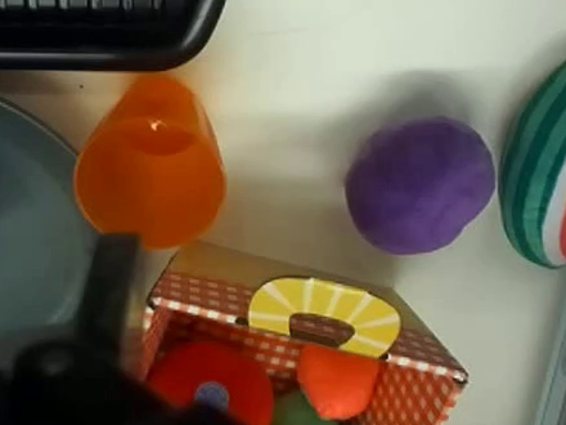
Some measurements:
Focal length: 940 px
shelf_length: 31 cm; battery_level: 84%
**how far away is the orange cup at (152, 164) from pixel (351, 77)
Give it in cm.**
The estimated distance from the orange cup at (152, 164) to pixel (351, 77) is 12.5 cm.

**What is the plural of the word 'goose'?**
Geese

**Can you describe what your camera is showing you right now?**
I see a pale surface with an orange cup, a round purple object, a green-striped plush toy, a black tray, a grey rounded item and a checkered box holding red and orange-red objects.

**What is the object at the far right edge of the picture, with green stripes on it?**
It looks like a plush toy made to resemble a watermelon slice.

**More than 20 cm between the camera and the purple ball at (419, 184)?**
yes

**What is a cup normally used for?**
A cup is normally used for holding drinks.

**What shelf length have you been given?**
The shelf length I was given is 31 cm.

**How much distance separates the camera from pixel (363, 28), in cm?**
The depth at pixel (363, 28) is 52.3 cm.

